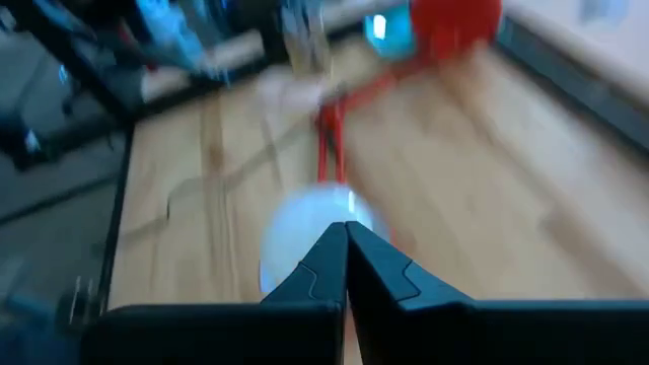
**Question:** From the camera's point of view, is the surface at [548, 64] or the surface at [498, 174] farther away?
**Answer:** surface at [548, 64]

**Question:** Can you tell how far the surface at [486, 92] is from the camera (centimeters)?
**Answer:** 53.7

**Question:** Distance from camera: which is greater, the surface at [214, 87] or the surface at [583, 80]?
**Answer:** surface at [214, 87]

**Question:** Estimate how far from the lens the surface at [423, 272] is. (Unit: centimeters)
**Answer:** 7.1

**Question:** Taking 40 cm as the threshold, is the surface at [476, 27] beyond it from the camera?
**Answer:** Yes

